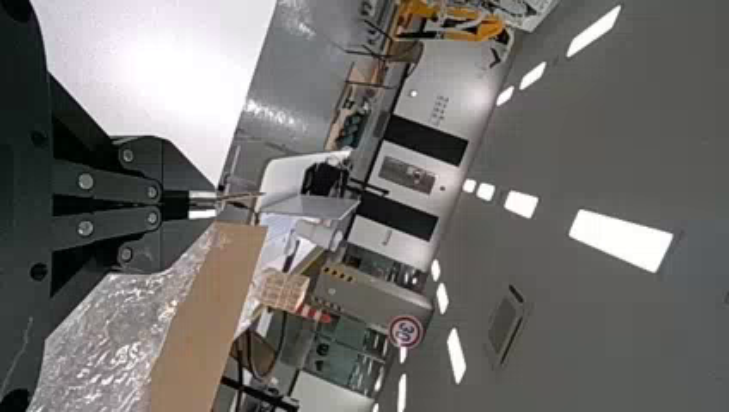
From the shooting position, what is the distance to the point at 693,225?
84.98 inches

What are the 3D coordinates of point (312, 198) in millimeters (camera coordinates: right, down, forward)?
(-181, -22, 1277)

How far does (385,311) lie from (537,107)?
5145 millimetres

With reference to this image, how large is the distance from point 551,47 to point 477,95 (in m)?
3.570

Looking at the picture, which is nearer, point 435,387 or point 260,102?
point 260,102

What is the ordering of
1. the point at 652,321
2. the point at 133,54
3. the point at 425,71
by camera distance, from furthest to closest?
1. the point at 425,71
2. the point at 652,321
3. the point at 133,54

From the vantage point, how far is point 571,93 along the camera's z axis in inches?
196.46

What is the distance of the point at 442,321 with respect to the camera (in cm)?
711.5

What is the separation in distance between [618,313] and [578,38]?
15.117ft

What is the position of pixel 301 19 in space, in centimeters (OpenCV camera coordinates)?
(-46.6, -136.9, 273.1)

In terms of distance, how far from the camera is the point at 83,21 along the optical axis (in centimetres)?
29.2

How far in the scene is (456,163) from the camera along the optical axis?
420.25 inches

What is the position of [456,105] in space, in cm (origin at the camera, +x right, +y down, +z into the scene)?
(260.8, -283.6, 1059.4)

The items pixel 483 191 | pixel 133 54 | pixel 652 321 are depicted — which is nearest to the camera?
pixel 133 54

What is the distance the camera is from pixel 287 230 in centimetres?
142.5

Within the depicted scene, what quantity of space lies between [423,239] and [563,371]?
26.416 feet

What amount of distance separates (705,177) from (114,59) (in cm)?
295.0

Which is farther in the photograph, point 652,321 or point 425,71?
point 425,71

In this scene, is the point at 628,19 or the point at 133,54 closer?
the point at 133,54

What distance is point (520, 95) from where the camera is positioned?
8035mm

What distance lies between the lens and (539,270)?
3930 mm

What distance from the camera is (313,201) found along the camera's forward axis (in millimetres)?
1242

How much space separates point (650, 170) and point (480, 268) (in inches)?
139.05
